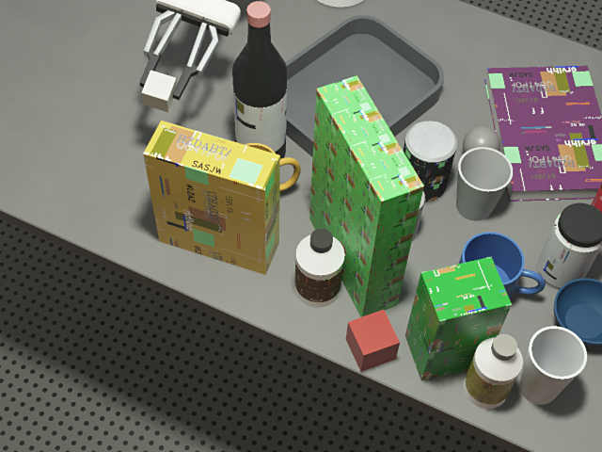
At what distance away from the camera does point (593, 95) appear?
1.559 metres

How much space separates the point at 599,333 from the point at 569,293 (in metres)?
0.068

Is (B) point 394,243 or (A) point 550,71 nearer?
(B) point 394,243

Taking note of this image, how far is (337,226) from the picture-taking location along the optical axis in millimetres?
1326

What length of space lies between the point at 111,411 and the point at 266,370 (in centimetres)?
31.4

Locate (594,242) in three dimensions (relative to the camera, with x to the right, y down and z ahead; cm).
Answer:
(38.8, 2.2, 129.7)

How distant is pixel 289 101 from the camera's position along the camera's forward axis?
5.148 feet

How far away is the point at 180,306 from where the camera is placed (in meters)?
2.047

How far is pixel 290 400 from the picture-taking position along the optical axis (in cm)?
194.1

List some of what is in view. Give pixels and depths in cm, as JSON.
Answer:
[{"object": "bottle", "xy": [493, 371], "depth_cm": 121.9}, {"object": "jar", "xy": [571, 245], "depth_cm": 131.0}]

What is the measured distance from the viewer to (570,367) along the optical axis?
126.7cm

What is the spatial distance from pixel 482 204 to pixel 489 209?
27 mm

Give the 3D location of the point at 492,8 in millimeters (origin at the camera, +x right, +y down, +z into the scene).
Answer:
(492, -558, 2530)

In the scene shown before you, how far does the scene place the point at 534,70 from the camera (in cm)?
158.4

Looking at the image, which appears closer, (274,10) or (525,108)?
(525,108)

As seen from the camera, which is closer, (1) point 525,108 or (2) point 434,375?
(2) point 434,375

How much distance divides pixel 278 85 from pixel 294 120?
0.667ft

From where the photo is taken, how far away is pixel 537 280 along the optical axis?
1.334 metres
